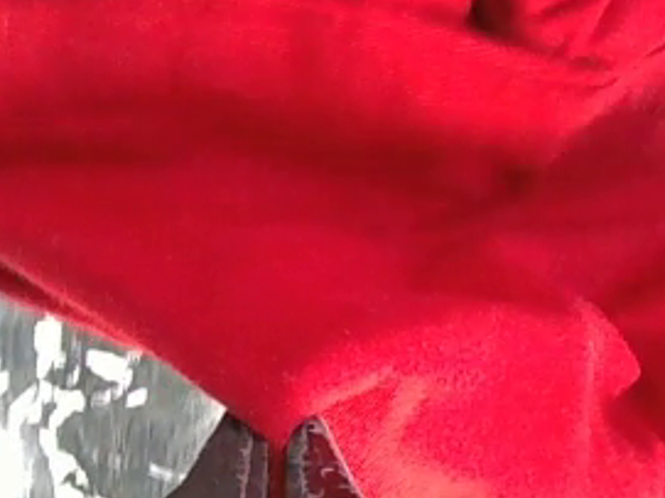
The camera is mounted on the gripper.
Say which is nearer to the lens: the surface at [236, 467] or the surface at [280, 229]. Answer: The surface at [236, 467].
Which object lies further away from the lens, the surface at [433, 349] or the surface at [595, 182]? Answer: The surface at [595, 182].
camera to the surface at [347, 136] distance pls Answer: 25cm.
